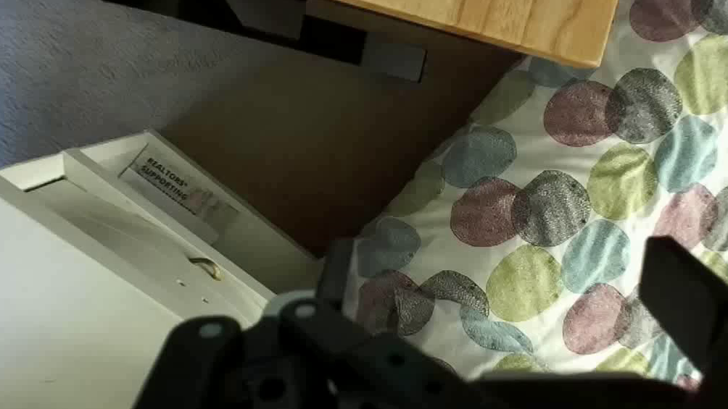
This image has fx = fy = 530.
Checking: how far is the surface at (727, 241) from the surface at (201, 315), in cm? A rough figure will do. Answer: About 90 cm
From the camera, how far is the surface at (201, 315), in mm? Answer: About 606 mm
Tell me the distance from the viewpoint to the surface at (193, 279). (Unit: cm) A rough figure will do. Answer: About 68 cm
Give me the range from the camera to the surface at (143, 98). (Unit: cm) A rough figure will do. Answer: About 120 cm
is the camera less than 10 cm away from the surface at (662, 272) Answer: No
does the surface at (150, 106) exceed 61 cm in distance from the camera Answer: Yes
